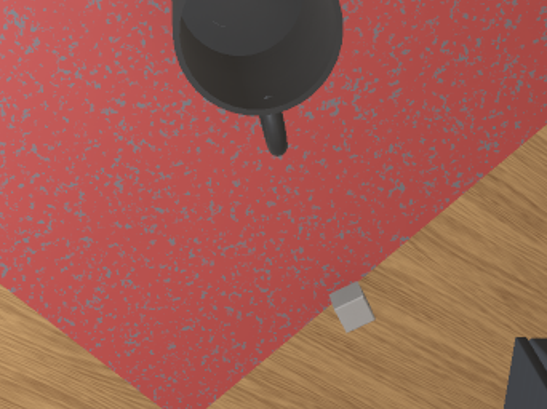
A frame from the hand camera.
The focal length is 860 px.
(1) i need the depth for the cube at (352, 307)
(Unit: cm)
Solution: 55.2 cm.
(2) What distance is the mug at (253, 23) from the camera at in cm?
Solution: 48.9 cm.
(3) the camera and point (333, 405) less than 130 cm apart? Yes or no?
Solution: Yes.
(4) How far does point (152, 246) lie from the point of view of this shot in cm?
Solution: 54.1 cm.
